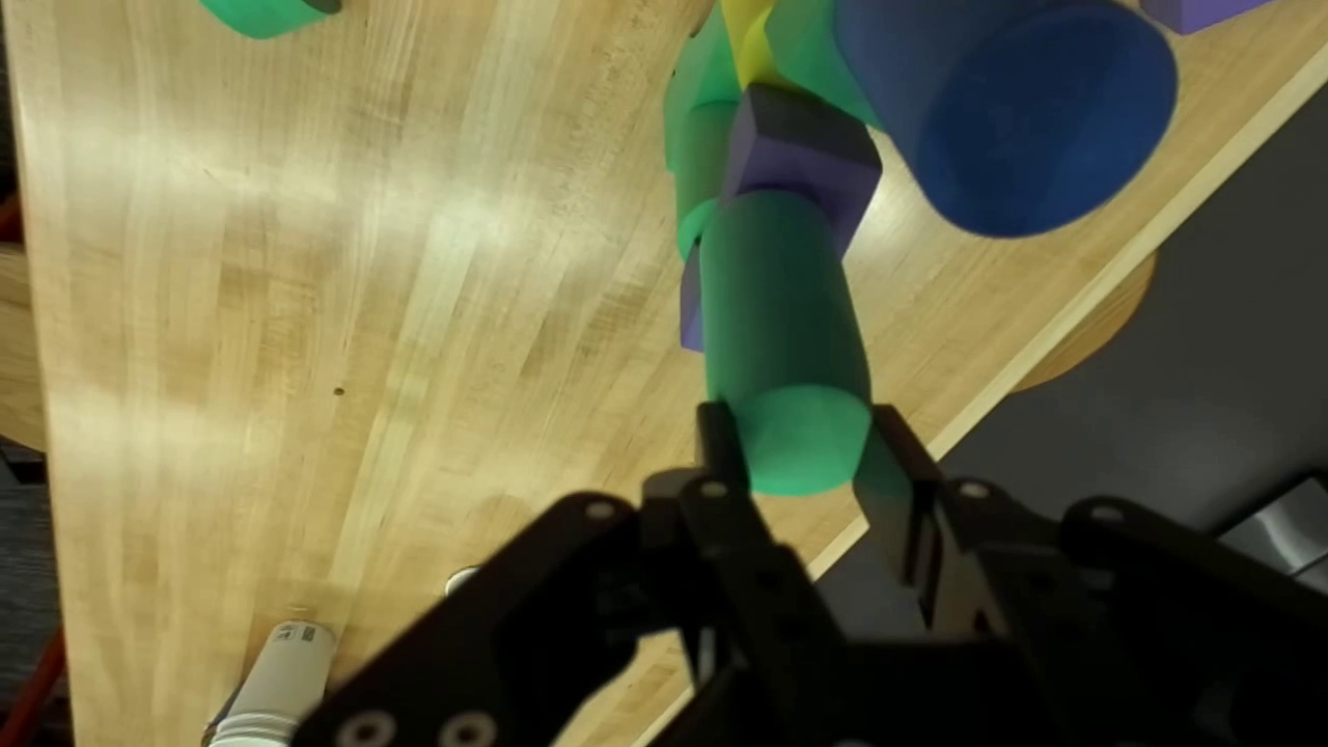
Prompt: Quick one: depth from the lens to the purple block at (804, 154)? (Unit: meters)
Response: Along the camera's viewing axis, the purple block at (804, 154) is 0.201 m out.

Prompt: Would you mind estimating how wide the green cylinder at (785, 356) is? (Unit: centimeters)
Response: The estimated width of the green cylinder at (785, 356) is 3.4 cm.

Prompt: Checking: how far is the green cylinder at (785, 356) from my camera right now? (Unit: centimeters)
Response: Looking through the camera, the green cylinder at (785, 356) is about 15.5 cm away.

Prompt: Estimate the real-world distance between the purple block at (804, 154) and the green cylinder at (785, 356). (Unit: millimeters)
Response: Straight-line distance, the purple block at (804, 154) to the green cylinder at (785, 356): 72 mm.

